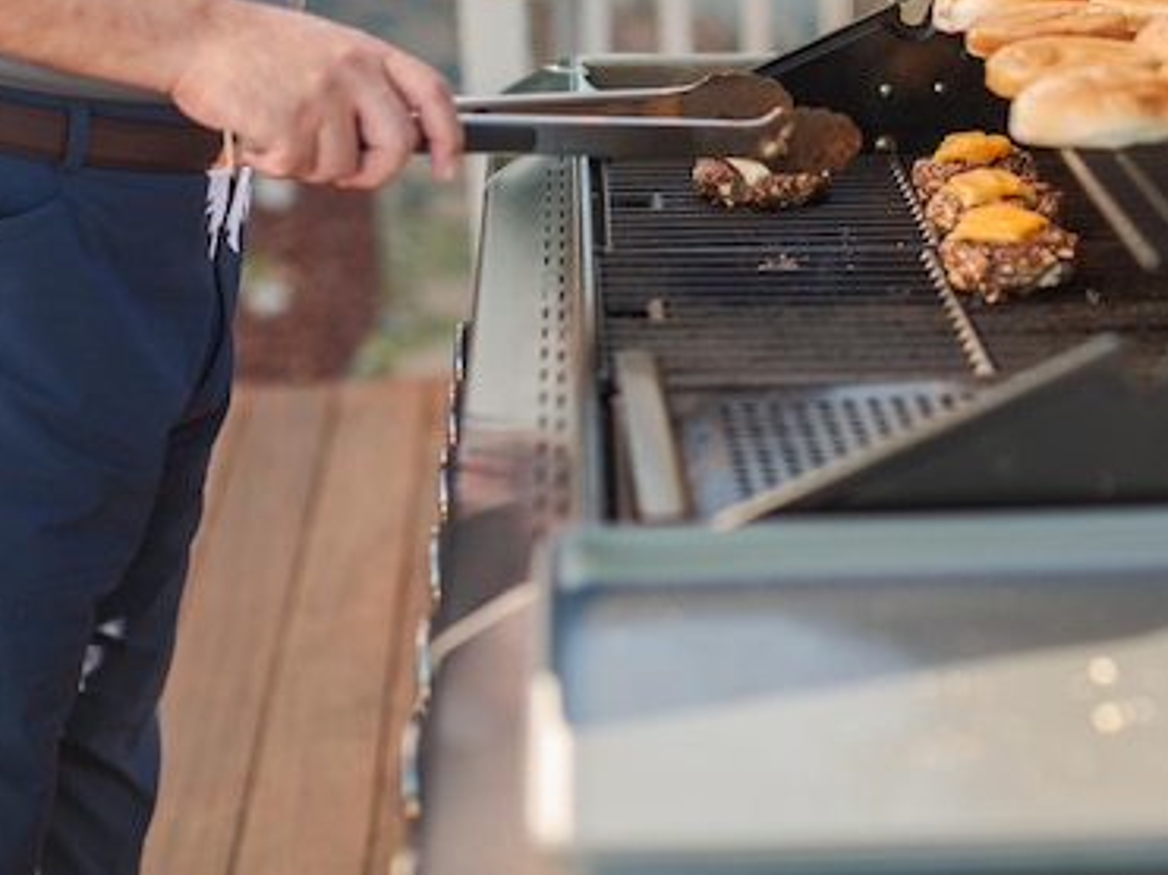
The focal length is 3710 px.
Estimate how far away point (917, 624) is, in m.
1.89
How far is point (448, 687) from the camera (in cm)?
192.8
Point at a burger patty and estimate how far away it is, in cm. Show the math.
Pixel: (1009, 265)
Edge pixels: (946, 272), (1071, 256)
Apparent span = sqrt((1071 - 946)**2 + (272 - 256)**2) = 126 px
Real span ~ 8.0 cm
Depth = focal length * real span / apparent span = 3710 * 8.0 / 126 = 235.6 cm
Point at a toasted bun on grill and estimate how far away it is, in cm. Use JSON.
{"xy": [1103, 108], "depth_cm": 221.6}
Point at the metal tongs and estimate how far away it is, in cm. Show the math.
Pixel: (665, 124)
Edge pixels: (461, 118), (861, 133)
Apparent span = sqrt((861 - 461)**2 + (133 - 118)**2) = 400 px
Real span ~ 25.7 cm
Depth = focal length * real span / apparent span = 3710 * 25.7 / 400 = 238.4 cm
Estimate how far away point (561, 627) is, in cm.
187.0
